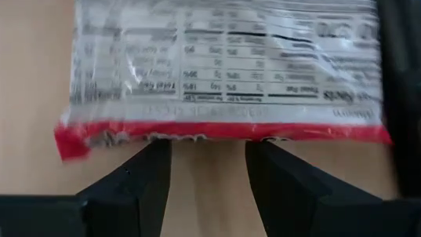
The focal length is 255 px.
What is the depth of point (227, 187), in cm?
12.2
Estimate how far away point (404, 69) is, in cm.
12.1
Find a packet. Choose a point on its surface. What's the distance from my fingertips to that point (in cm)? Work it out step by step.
Where the fingertips would meet: at (207, 143), depth ≈ 11.0 cm
Packet: at (225, 66), depth ≈ 9.5 cm
Ahead = object depth − fingertip depth = 9.5 − 11.0 = -1.5 cm
Right of the fingertips ≈ 0.5 cm
Down from the fingertips ≈ -3.1 cm
Straight-line distance = √(ahead² + right² + down²) = √((-1.5)² + 0.5² + (-3.1)²) = 3.5 cm
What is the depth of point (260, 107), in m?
0.096
